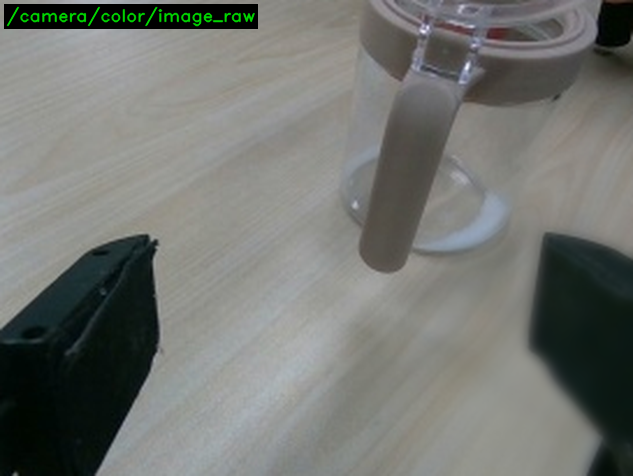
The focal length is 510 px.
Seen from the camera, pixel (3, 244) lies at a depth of 204 millimeters.
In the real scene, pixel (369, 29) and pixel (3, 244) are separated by 169 millimeters, point to point.
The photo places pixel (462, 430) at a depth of 170 millimeters.
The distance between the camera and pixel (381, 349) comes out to 188 millimeters.
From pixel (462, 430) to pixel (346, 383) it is 41 millimeters.
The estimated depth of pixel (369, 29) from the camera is 174 millimeters.
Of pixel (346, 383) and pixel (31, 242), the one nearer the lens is pixel (346, 383).
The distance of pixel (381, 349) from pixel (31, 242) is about 149 millimeters.
